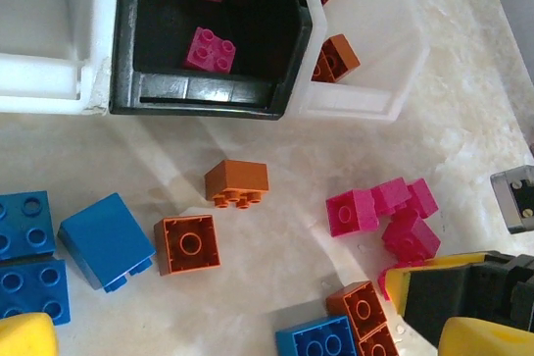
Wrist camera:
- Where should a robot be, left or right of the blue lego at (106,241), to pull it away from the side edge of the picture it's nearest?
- right
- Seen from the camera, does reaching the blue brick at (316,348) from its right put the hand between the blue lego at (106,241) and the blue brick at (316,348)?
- no
